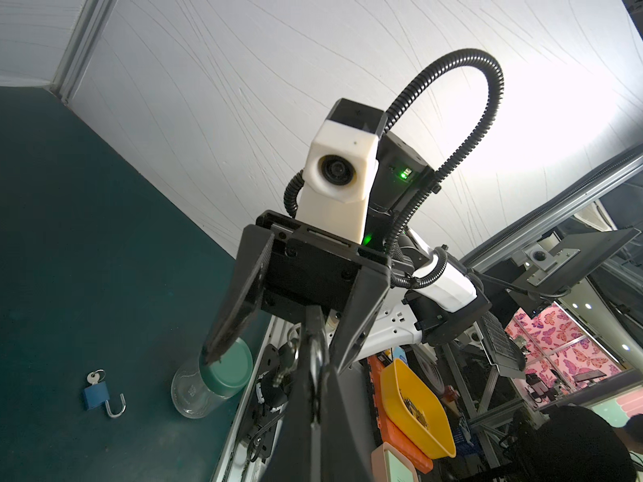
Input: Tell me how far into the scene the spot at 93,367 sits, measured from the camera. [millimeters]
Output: Somewhere near 367 millimeters.
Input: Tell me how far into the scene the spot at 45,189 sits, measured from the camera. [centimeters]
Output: I'd say 45.2 centimeters.
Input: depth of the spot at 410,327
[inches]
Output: The depth is 18.8 inches.
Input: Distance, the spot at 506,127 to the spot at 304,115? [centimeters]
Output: 44.7 centimeters
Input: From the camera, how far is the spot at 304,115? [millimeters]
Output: Roughly 619 millimeters.
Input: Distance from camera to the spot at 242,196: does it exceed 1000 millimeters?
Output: No.
